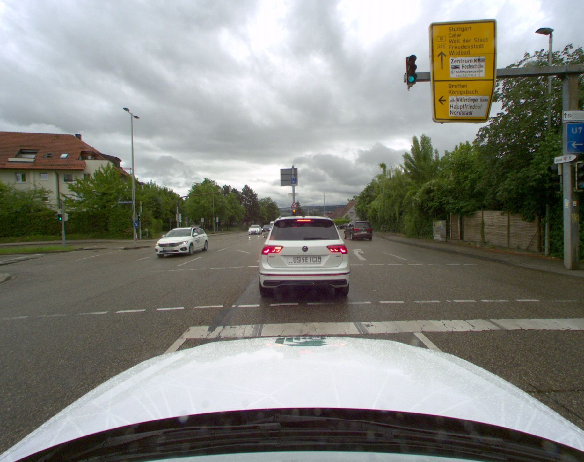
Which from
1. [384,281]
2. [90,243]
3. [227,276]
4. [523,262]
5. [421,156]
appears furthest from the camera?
[90,243]

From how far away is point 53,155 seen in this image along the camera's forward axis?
4088 cm

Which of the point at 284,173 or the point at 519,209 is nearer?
the point at 519,209

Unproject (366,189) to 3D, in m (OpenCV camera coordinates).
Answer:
(11.70, -6.37, 47.80)

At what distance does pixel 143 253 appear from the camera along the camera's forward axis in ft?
64.2

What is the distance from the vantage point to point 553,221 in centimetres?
1186

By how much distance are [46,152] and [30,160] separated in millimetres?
2737

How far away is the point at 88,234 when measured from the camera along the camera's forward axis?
3462cm

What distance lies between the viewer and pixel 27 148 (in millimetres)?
41184

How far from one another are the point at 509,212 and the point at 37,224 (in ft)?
140

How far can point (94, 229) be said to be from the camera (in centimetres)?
3458

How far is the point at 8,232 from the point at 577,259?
46369 millimetres

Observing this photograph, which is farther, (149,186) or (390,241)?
(149,186)

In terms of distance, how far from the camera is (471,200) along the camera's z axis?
17.5 m

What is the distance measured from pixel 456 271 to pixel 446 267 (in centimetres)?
97

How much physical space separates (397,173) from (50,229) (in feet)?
123

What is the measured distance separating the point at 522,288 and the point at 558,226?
6.72m

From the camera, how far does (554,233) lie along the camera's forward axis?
11774mm

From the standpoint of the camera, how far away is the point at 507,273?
9028mm

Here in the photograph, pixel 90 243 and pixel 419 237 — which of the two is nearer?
pixel 419 237

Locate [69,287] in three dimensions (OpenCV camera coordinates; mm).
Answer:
(-6024, 1507, 8542)

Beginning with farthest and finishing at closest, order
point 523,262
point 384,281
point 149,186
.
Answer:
point 149,186, point 523,262, point 384,281

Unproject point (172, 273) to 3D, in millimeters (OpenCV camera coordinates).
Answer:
(-3925, 1362, 10311)
